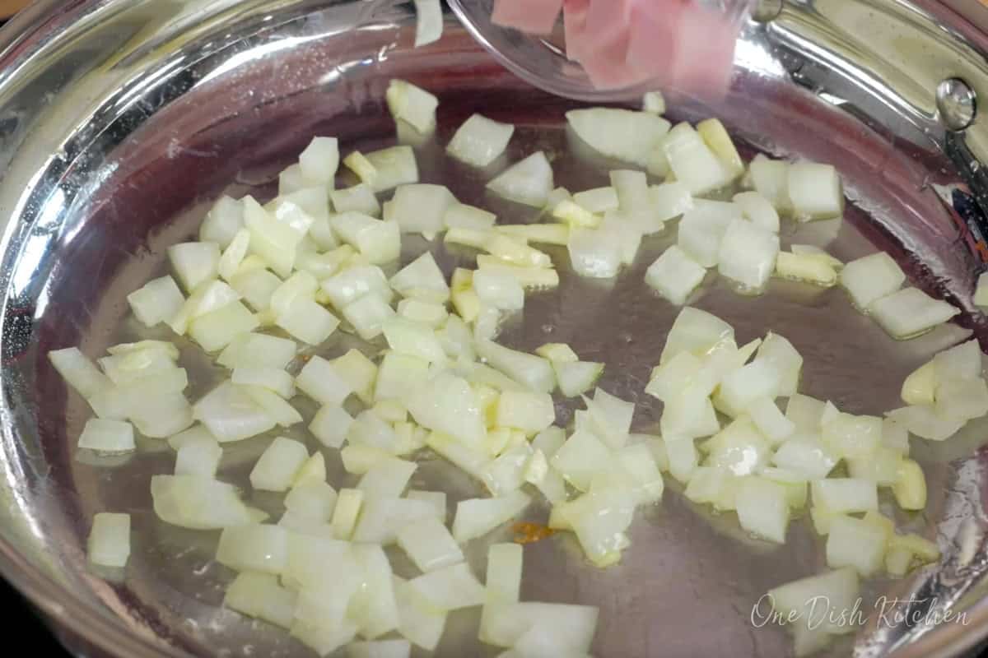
the diced onion piece seen at (198,502) size along longest axis: 0.022 metres.
the diced onion piece seen at (198,502) measured width: 0.011 metres.
range to the diced onion piece seen at (198,502): 0.355 metres.
